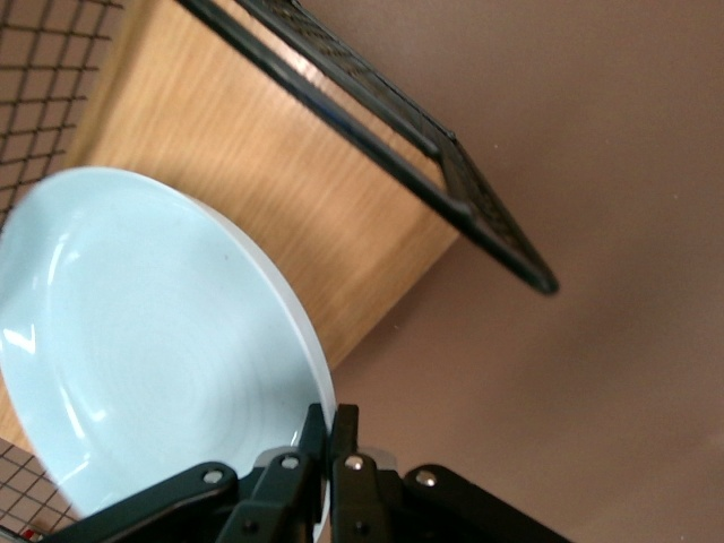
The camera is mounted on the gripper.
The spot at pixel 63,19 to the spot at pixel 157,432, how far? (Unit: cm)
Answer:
17.5 centimetres
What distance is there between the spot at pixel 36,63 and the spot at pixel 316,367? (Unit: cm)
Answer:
15.0 centimetres
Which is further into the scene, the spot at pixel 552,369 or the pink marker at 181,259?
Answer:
not found
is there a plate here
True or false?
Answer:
true
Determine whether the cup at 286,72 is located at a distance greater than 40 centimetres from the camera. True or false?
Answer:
not found
